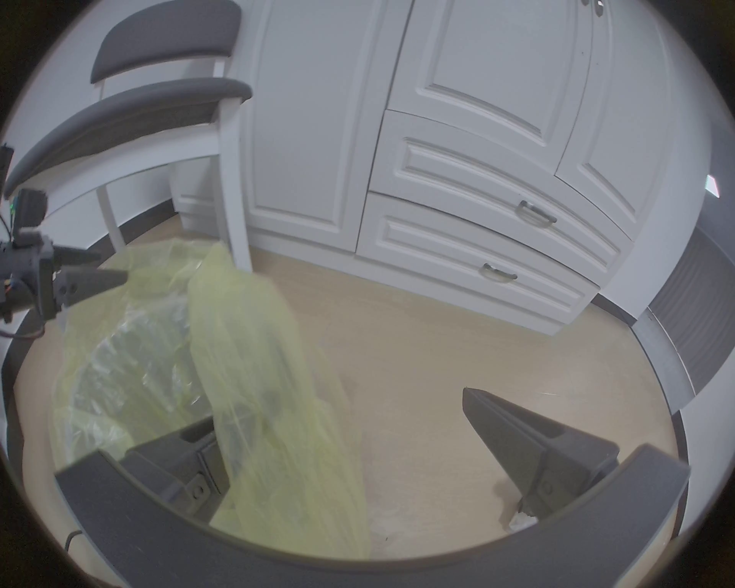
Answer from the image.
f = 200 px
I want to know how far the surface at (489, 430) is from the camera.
6.7 cm
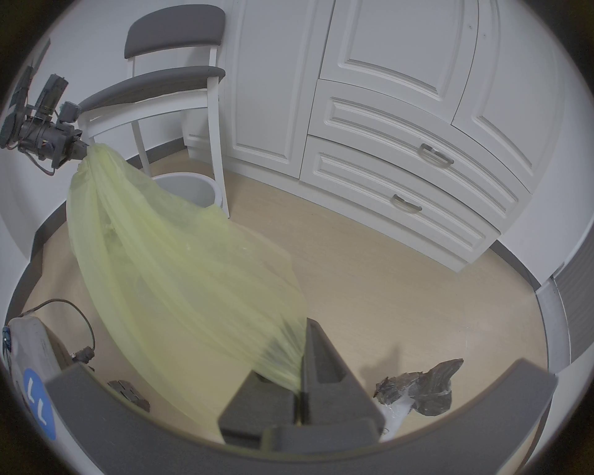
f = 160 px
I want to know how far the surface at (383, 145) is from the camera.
40.0 cm
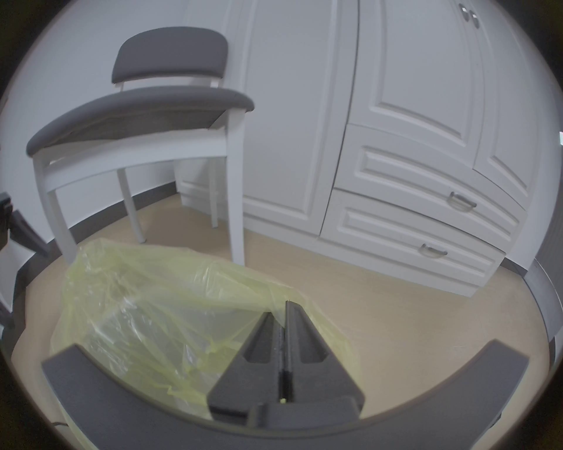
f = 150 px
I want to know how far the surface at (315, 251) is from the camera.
56.9 cm
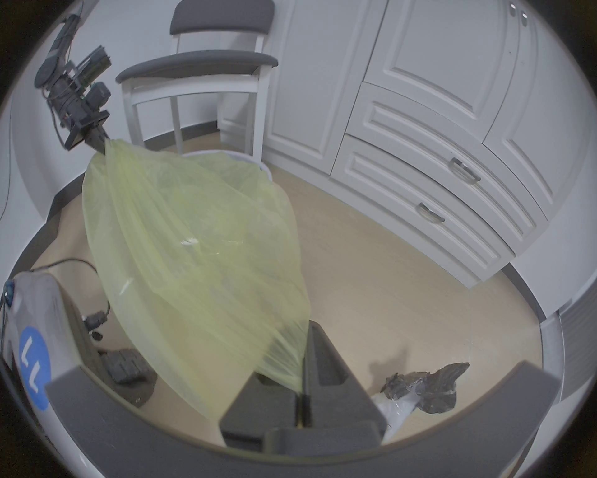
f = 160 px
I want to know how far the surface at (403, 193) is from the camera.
48.8 cm
